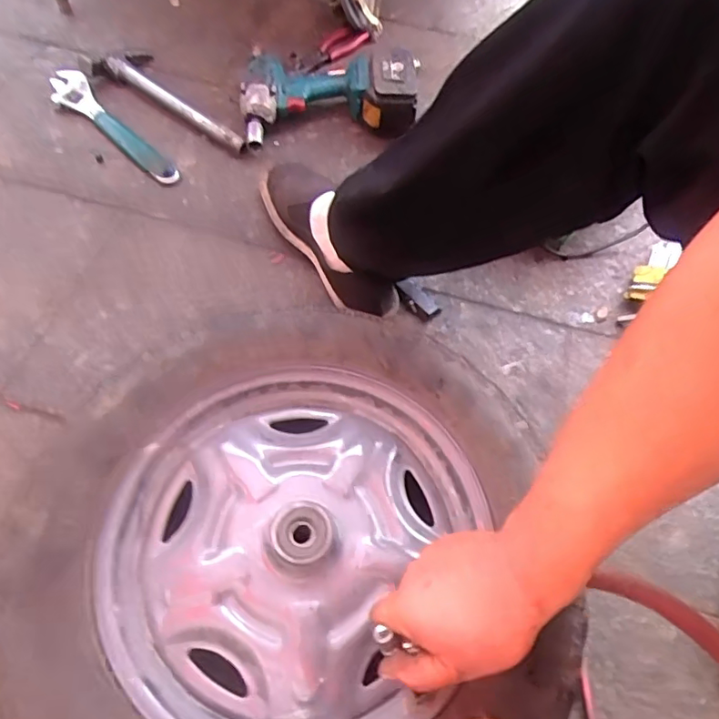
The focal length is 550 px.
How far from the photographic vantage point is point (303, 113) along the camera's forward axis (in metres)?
0.86

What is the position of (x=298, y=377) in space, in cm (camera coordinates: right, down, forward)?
(-6.0, 1.8, 54.6)

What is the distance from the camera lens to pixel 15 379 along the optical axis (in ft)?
2.02

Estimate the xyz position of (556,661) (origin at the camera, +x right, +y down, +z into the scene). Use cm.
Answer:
(15.1, 23.1, 42.3)

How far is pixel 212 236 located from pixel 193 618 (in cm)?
48.0

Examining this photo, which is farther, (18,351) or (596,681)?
(18,351)

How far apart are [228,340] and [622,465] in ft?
1.20

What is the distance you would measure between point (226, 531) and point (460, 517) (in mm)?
210

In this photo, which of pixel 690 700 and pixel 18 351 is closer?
pixel 690 700

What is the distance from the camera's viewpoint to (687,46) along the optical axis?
282mm

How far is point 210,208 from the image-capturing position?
30.23 inches

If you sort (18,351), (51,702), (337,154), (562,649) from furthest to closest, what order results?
1. (337,154)
2. (18,351)
3. (562,649)
4. (51,702)

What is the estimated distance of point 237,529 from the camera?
47.3cm

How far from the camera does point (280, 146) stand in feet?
2.77

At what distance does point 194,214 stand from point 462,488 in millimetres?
521

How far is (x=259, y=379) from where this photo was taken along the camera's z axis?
0.54m

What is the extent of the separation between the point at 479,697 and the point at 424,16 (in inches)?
46.41

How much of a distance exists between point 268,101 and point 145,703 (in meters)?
0.76

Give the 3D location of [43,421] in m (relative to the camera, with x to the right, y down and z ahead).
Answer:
(-0.340, 0.067, 0.594)

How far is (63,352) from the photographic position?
638mm

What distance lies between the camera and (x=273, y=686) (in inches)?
16.68

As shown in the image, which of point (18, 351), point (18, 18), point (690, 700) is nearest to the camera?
point (690, 700)

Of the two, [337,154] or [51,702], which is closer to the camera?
[51,702]
